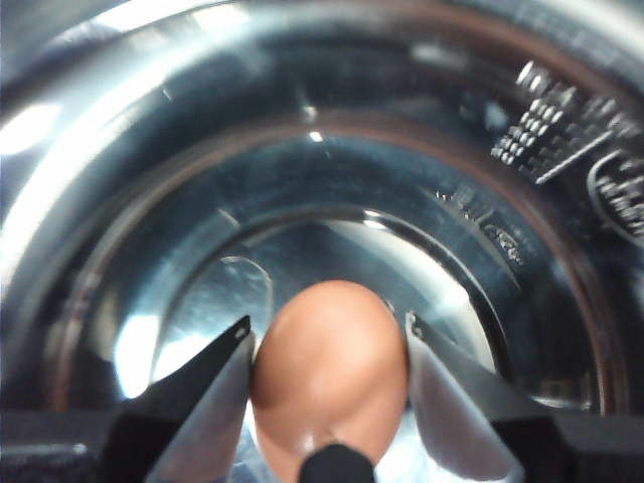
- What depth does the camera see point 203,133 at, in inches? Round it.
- Roughly 6 in
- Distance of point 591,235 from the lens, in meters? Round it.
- Roughly 0.13 m
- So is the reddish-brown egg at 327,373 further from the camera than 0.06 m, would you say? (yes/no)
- Yes
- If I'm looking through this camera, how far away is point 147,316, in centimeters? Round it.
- Roughly 18 cm
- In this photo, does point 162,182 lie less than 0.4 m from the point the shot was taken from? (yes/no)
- Yes
